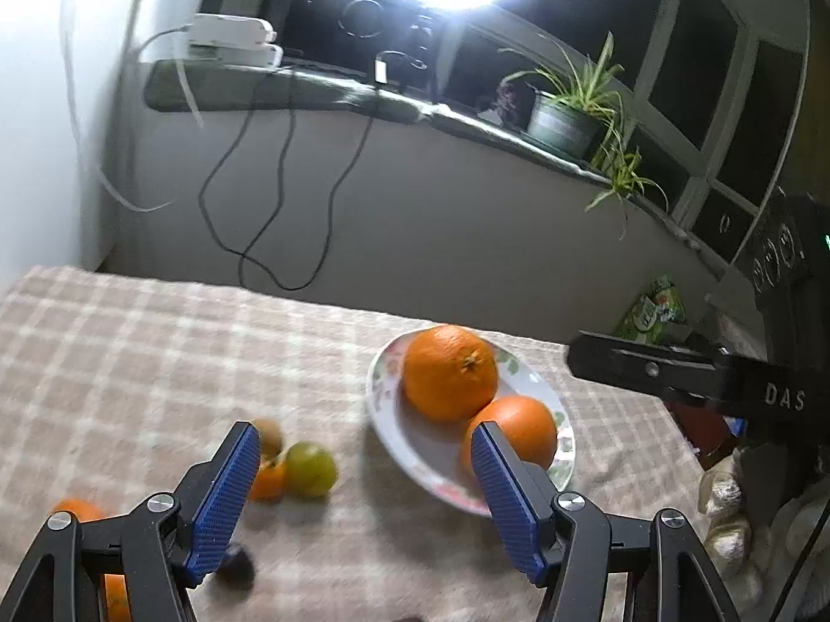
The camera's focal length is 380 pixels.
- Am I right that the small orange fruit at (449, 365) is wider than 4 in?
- no
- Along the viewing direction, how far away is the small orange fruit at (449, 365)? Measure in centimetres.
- 25.4 cm
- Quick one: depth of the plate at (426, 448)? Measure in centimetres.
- 26.4 cm
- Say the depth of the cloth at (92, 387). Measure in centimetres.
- 22.1 cm
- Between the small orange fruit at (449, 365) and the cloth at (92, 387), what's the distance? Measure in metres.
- 0.261 m
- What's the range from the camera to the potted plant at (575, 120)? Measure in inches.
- 21.8 in
